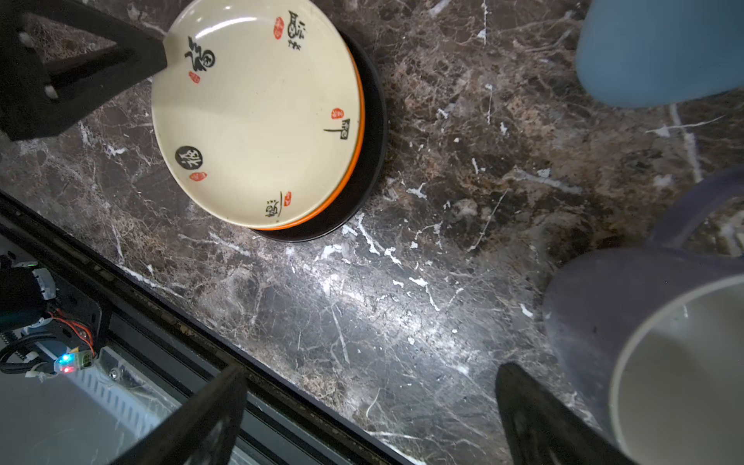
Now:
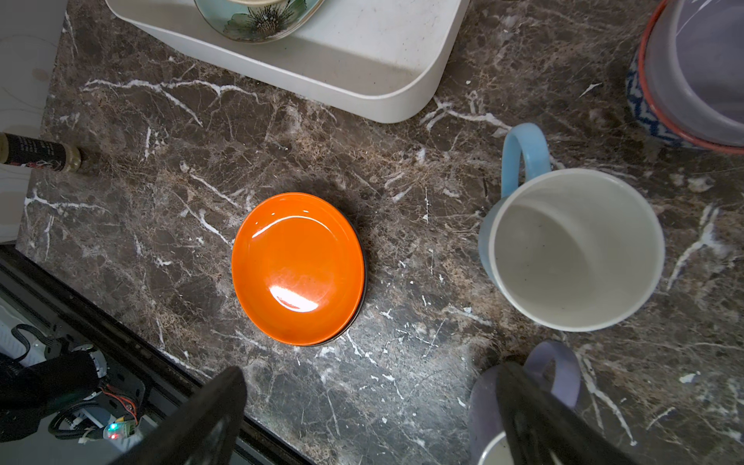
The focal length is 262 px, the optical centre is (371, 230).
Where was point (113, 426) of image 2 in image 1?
[65, 357]
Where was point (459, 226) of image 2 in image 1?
[537, 42]
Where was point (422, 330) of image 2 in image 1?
[470, 210]
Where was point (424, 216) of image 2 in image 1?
[480, 33]
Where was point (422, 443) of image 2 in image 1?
[465, 370]
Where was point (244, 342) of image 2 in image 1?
[221, 248]
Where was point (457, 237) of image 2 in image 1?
[533, 59]
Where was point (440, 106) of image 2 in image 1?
out of view
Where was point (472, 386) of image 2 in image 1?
[545, 286]
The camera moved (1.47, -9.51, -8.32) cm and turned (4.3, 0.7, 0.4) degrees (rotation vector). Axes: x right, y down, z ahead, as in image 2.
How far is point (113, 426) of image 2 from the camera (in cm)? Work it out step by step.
Match in image 1: (65, 357)
Lens distortion: small, but non-square pixels can throw off triangulation
Estimated depth ≈ 34.7 cm
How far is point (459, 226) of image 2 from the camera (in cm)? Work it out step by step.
Match in image 1: (537, 42)
Lens distortion: small, but non-square pixels can throw off triangulation
Estimated depth ≈ 25.5 cm
